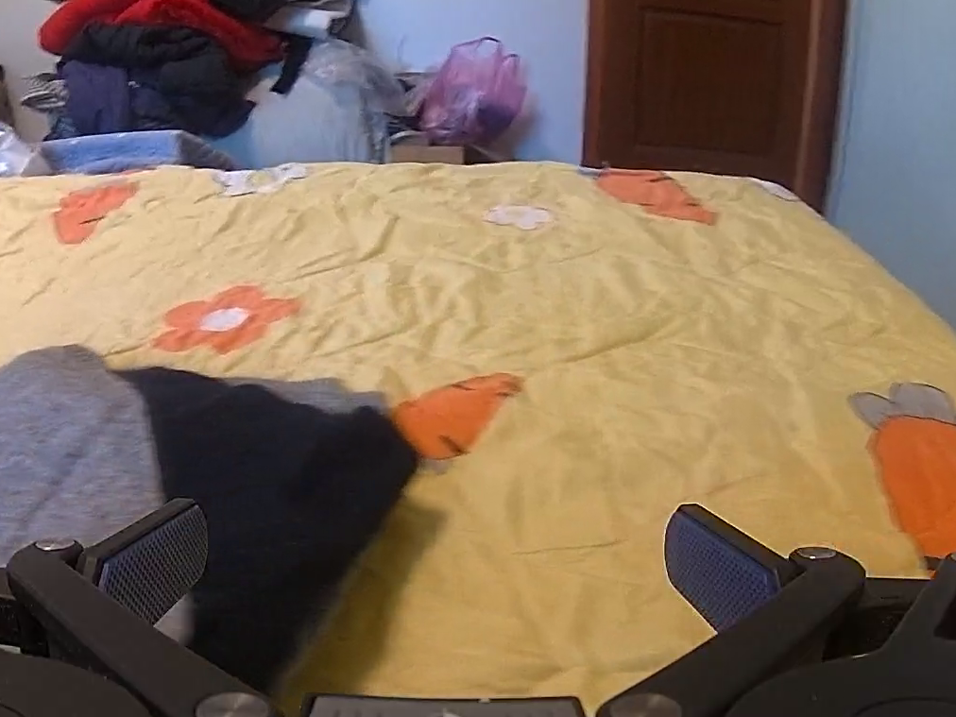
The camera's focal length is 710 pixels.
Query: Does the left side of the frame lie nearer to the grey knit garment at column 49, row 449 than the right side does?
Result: yes
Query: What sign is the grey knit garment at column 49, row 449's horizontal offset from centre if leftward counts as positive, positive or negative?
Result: positive
